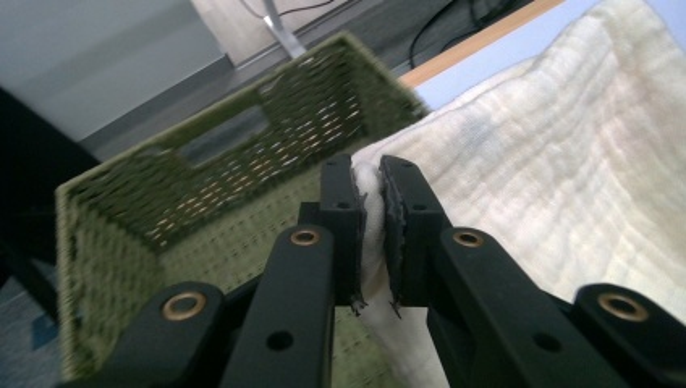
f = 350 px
How much distance separates the camera from pixel column 165, row 168?

Approx. 293 mm.

What is the distance between the camera and pixel column 203, row 29?

Approx. 1407 mm.

Is it the case that pixel column 199, row 94 is closer to the camera than pixel column 28, row 312? Yes or no?

No.

